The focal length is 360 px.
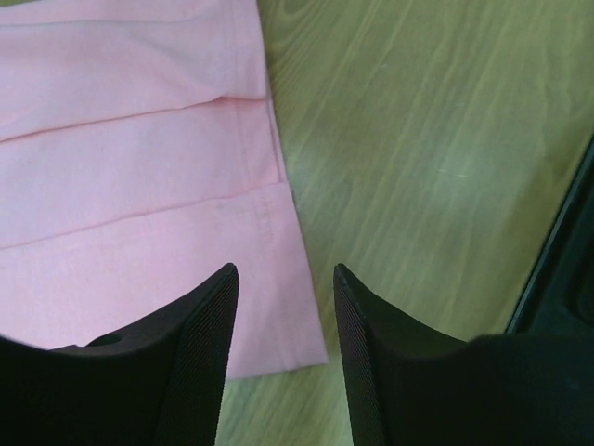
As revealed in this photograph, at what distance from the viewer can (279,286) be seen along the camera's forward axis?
0.203 m

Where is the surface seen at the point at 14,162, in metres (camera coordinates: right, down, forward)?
(-0.171, -0.039, 0.216)

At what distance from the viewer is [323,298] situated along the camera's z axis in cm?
20.1

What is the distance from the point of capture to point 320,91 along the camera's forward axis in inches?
8.37

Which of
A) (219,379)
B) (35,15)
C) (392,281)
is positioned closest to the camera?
(219,379)

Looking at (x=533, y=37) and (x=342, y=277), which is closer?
(x=342, y=277)

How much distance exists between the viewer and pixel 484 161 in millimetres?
204

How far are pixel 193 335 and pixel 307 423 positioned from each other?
0.136m

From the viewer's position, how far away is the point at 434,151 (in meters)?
0.206

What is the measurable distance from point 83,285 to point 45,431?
188 mm

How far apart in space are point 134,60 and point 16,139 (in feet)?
0.282

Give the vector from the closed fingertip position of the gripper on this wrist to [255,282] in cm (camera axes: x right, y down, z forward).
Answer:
(-1.8, 1.2, 5.4)

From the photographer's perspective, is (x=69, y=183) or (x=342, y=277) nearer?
(x=342, y=277)

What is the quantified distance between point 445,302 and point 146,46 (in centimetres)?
23.1

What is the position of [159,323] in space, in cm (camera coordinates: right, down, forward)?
(-3.3, 2.3, 8.6)

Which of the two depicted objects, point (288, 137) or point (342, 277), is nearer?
point (342, 277)

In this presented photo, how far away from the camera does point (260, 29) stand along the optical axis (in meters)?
0.215

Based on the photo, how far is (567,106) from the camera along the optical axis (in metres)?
0.205

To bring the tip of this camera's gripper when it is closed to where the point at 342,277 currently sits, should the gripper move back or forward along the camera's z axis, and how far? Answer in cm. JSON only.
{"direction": "back", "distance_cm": 2.5}

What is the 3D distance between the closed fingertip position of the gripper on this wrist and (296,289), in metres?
0.055

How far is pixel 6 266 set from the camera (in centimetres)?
21.0

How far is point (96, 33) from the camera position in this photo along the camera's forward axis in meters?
0.221

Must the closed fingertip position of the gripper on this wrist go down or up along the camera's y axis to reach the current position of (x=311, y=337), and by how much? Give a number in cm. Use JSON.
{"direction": "down", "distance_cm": 4.2}

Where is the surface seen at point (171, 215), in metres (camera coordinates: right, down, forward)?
(-0.074, -0.007, 0.209)

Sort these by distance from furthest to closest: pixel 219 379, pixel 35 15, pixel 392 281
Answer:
pixel 35 15
pixel 392 281
pixel 219 379

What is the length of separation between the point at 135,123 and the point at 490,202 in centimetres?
21.0

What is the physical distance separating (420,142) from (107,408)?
19.7 centimetres
